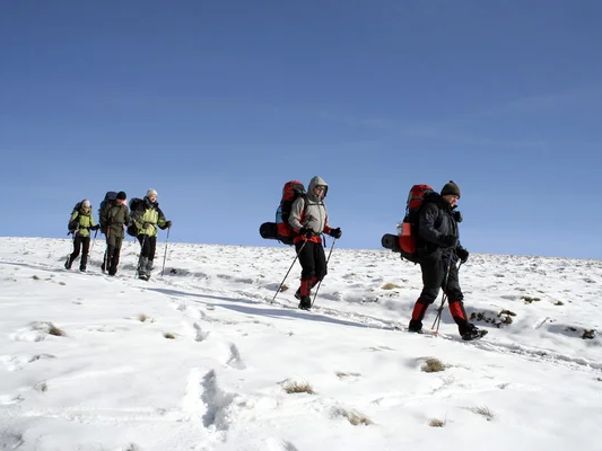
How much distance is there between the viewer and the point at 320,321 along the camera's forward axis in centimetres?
805

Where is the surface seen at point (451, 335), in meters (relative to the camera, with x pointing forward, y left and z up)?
(8.07, -2.68, -1.97)

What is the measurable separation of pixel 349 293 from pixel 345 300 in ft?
1.16

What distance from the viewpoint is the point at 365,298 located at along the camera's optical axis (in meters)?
11.6

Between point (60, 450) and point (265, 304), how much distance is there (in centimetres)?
740

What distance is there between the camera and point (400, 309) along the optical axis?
10690 mm

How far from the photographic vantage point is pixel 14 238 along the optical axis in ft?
129

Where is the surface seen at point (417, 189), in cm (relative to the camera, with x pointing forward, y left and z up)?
(808, -207, 63)

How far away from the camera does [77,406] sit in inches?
130

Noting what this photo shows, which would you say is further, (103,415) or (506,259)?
(506,259)

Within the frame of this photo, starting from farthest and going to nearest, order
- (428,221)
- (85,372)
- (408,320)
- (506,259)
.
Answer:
(506,259)
(408,320)
(428,221)
(85,372)

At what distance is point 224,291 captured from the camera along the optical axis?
1244 cm

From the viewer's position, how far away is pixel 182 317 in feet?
23.4

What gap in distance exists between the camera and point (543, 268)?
2109cm

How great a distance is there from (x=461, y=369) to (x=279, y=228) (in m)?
5.77

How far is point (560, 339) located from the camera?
8.10 meters

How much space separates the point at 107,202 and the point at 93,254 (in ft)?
34.1

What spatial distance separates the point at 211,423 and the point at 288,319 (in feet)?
15.5

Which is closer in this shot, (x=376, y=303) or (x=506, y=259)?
(x=376, y=303)

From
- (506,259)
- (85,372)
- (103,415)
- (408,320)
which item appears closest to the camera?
(103,415)

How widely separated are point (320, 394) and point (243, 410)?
82 cm

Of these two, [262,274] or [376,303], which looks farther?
[262,274]

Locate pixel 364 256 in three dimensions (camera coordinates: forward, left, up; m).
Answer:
(27.39, -3.81, -1.88)
